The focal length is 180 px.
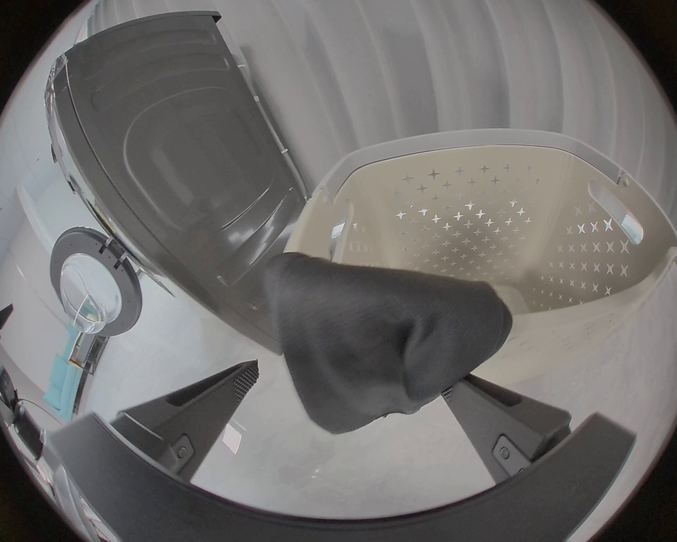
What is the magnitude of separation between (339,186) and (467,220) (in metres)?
0.233

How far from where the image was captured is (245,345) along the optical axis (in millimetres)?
530

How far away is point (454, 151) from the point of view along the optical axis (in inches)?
7.93

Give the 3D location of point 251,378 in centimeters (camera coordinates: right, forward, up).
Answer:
(-5.0, 9.0, -6.2)

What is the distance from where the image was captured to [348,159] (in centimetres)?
22.8

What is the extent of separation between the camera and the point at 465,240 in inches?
11.98

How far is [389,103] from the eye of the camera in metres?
0.409

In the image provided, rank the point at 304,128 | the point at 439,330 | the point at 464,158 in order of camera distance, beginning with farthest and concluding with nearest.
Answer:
the point at 304,128
the point at 464,158
the point at 439,330

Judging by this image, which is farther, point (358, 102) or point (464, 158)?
point (358, 102)

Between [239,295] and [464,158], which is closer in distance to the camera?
[464,158]

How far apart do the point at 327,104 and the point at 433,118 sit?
314 millimetres

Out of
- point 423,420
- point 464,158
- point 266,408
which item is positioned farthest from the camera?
point 266,408

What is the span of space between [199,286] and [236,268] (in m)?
0.079

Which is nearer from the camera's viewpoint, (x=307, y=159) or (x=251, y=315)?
(x=251, y=315)

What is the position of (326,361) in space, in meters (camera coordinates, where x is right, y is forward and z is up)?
(-0.006, 0.083, -0.044)

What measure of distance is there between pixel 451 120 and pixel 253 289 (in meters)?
0.636

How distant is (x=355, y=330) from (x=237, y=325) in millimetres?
338

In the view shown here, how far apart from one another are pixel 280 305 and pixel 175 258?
10.40 inches

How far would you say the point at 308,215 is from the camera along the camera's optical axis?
145 mm

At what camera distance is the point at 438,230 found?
0.305m

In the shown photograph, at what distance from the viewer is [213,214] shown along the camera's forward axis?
0.903 feet

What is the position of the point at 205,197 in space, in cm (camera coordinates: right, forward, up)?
(-22.6, 25.7, 12.4)

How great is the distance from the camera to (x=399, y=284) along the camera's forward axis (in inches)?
2.68
